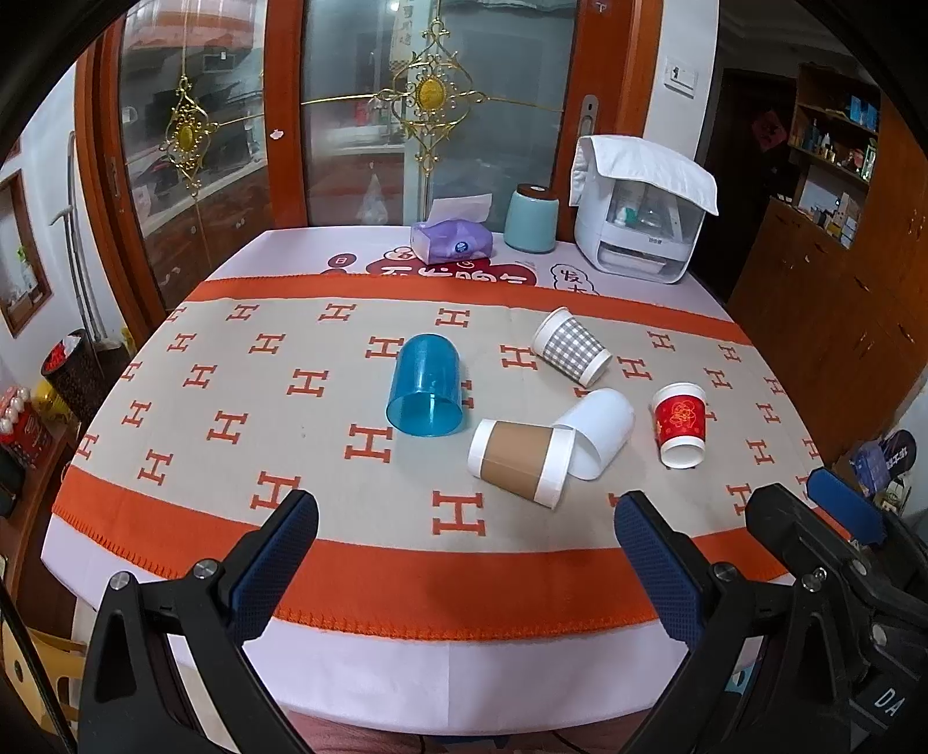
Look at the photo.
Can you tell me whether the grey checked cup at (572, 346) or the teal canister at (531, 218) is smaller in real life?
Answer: the grey checked cup
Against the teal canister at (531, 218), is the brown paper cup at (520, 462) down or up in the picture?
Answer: down
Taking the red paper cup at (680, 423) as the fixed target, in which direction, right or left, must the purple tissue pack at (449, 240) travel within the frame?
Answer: right
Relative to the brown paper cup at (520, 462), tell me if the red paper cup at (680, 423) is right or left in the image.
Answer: right
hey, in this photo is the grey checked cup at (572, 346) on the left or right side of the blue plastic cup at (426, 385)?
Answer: right
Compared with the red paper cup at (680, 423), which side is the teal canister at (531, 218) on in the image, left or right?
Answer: left
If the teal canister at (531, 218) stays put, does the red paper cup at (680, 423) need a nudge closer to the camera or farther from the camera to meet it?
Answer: farther
